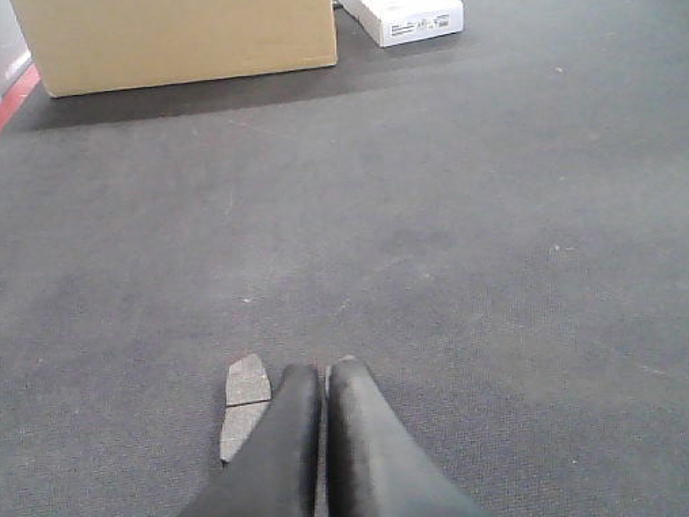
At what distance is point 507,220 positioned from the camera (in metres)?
0.646

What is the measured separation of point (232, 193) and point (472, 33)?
0.560 meters

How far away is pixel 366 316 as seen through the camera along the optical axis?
554mm

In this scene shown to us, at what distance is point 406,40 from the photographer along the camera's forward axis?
1073mm

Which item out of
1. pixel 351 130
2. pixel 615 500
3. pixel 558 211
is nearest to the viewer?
pixel 615 500

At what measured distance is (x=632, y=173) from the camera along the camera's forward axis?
691 mm

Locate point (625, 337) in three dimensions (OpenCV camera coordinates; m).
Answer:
(0.208, 0.058, 0.507)

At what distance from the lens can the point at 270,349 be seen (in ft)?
1.754

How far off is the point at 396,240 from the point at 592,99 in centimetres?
37.4

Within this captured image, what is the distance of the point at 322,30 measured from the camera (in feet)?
3.265

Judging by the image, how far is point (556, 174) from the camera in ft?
2.317

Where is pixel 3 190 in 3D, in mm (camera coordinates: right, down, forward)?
(-412, -82, 802)

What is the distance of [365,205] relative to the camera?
695 mm

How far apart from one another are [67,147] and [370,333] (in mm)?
564

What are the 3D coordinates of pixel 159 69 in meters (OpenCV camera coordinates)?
(-0.282, -0.288, 1.011)

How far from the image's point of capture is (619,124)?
78.2 centimetres

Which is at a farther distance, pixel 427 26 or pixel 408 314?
pixel 427 26

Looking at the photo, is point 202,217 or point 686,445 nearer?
point 686,445

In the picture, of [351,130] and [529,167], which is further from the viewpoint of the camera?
[351,130]

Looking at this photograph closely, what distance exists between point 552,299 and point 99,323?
1.254 feet

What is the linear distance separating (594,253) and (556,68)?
0.437 m

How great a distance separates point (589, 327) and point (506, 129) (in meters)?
0.349

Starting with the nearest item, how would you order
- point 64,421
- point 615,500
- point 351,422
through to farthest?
point 351,422 < point 615,500 < point 64,421
